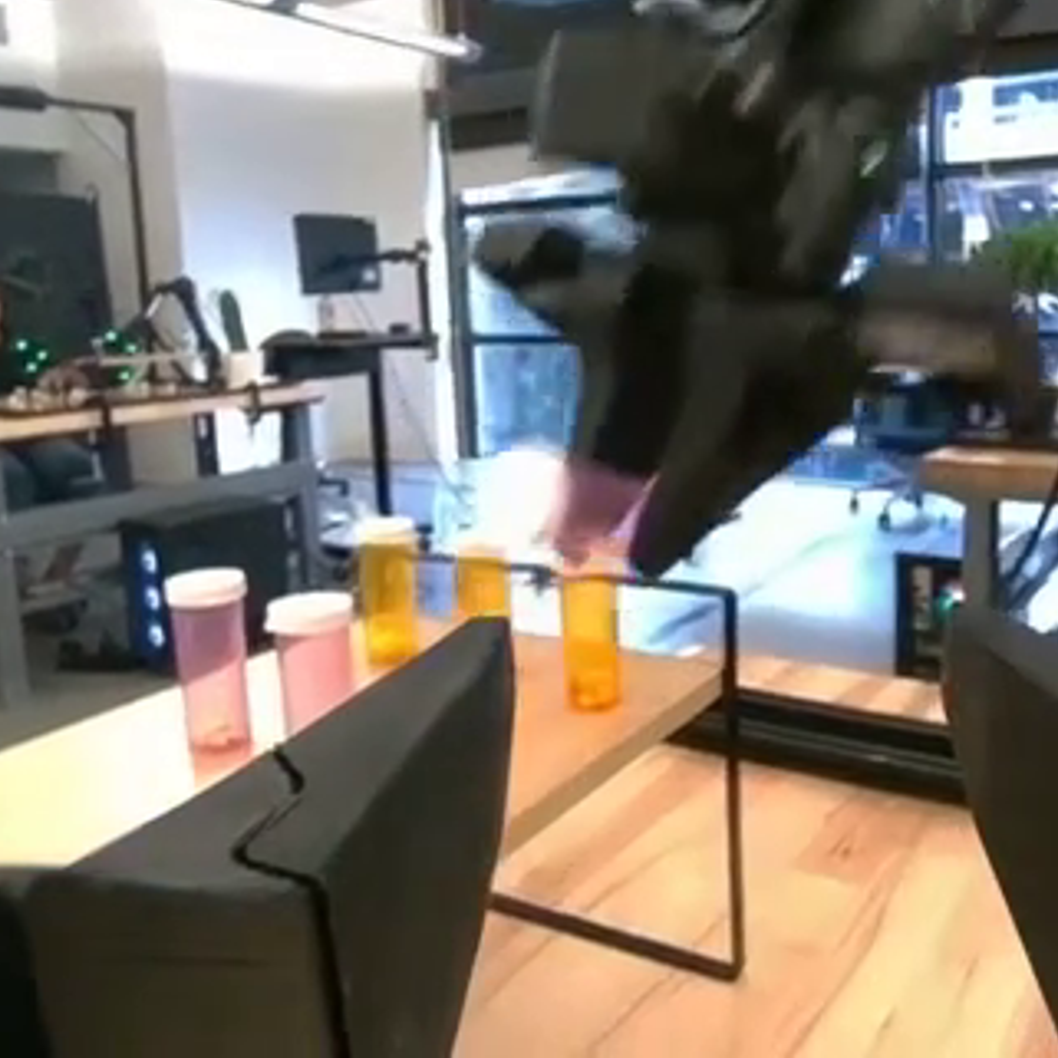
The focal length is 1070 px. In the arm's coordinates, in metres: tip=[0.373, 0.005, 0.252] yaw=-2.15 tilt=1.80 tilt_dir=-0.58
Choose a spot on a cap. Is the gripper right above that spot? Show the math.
Cap: pixel (304, 614)
Where the gripper would land: below the image
Gap right in the image ≈ -0.112 m
Gap up in the image ≈ 0.223 m
Image right, in the arm's axes = (cos(yaw), sin(yaw)) = (cos(-2.15), sin(-2.15)) = (-0.547, -0.837)
Image up, in the arm's axes = (-sin(yaw), cos(yaw)) = (0.837, -0.547)
Move = gap right * image right + gap up * image up = -0.112 * (-0.547, -0.837) + 0.223 * (0.837, -0.547) = (0.248, -0.028) m
Goal = tip + move = (0.373, 0.005) + (0.248, -0.028) = (0.621, -0.023) m
Length of the move = sqrt(0.248^2 + (-0.028)^2) = 0.250 m
Lined up (within 0.02 m)? 0.250 >= 0.02, so no
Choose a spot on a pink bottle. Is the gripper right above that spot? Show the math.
Pink bottle: pixel (202, 594)
Where the gripper would land: below the image
Gap right in the image ≈ -0.159 m
Gap up in the image ≈ 0.257 m
Image right, in the arm's axes = (cos(yaw), sin(yaw)) = (cos(-2.15), sin(-2.15)) = (-0.547, -0.837)
Image up, in the arm's axes = (-sin(yaw), cos(yaw)) = (0.837, -0.547)
Move = gap right * image right + gap up * image up = -0.159 * (-0.547, -0.837) + 0.257 * (0.837, -0.547) = (0.302, -0.007) m
Goal = tip + move = (0.373, 0.005) + (0.302, -0.007) = (0.675, -0.002) m
Length of the move = sqrt(0.302^2 + (-0.007)^2) = 0.302 m
Lined up (within 0.02 m)? 0.302 >= 0.02, so no
